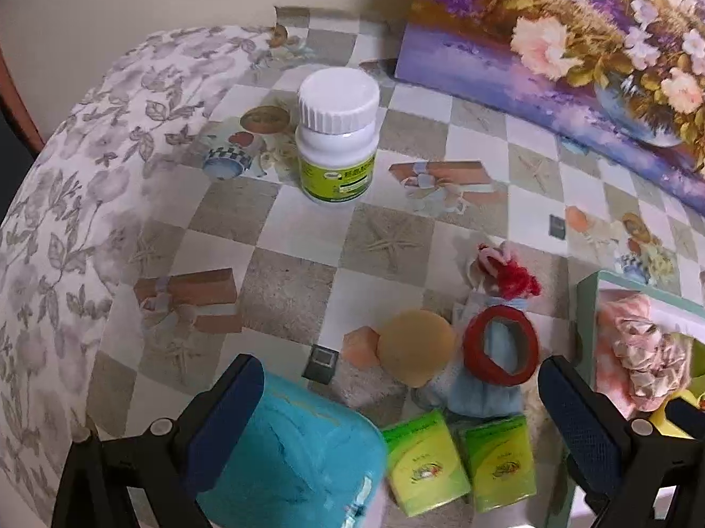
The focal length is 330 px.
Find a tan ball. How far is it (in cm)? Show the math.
Pixel: (416, 344)
Edges: (386, 371), (445, 319)
Size in the image = √((445 - 386)² + (371 - 319)²) = 79 px
Actual size ≈ 5.1 cm
Depth = focal length · actual size / size in the image = 330 · 5.1 / 79 = 21.3 cm
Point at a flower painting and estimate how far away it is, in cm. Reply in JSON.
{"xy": [605, 22], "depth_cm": 22.8}
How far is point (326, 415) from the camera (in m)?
0.123
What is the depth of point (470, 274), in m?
0.255
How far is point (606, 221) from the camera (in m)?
0.307
